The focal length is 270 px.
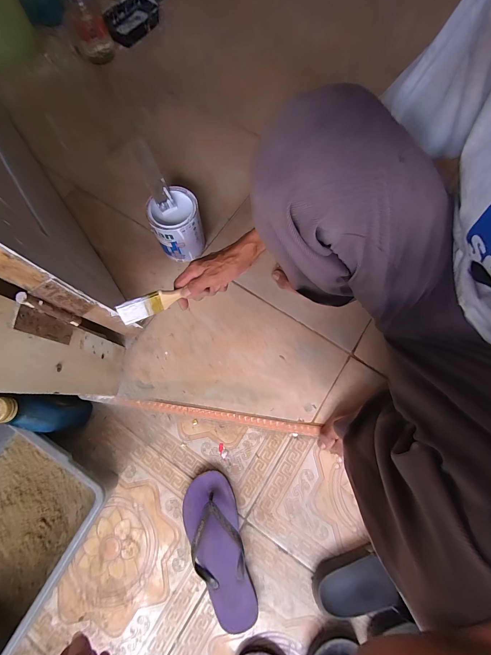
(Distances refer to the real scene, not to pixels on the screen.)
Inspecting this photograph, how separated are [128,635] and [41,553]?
0.229 meters

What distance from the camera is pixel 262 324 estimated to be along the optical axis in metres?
0.593

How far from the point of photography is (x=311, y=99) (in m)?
0.200

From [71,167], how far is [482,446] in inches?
39.25

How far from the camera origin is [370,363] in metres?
0.570

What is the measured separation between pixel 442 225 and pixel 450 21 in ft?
0.525

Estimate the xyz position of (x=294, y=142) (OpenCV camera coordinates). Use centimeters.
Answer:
(3.4, -13.3, 19.6)

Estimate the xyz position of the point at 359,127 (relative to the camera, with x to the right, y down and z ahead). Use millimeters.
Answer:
(75, -133, 184)

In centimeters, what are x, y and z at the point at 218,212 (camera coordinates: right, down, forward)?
(-7.2, -29.4, 69.1)

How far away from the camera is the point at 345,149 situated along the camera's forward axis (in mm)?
184

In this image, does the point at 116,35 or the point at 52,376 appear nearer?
the point at 52,376

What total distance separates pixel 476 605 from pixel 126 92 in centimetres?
114.5

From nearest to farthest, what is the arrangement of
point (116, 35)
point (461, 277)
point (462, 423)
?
1. point (462, 423)
2. point (461, 277)
3. point (116, 35)

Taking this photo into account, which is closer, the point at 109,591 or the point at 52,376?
the point at 52,376

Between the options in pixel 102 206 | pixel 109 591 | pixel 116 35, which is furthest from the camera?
pixel 116 35

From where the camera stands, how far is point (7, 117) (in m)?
0.727

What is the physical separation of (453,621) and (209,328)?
0.505 meters

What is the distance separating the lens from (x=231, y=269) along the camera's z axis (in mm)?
410

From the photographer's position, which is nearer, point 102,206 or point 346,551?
point 346,551

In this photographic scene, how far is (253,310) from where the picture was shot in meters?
0.601

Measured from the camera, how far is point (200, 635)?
0.509 m

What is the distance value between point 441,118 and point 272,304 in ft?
1.272

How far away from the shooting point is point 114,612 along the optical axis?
20.44 inches
